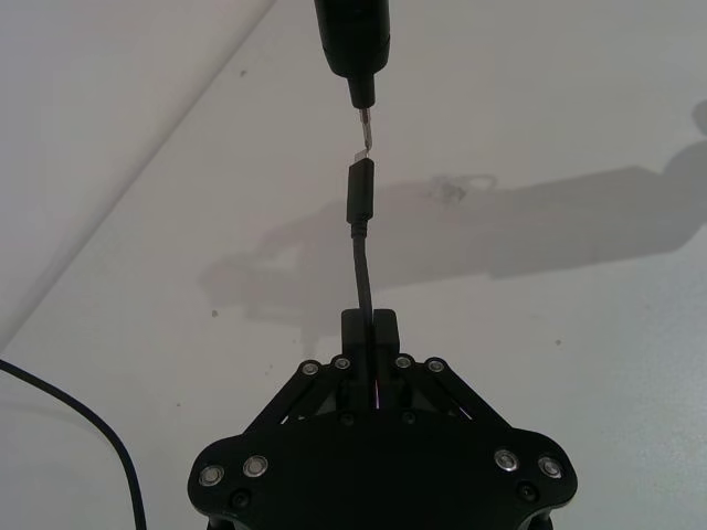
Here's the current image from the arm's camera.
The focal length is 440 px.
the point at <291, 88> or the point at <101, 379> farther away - the point at <291, 88>
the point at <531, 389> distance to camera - 23 cm
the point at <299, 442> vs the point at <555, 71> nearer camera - the point at <299, 442>
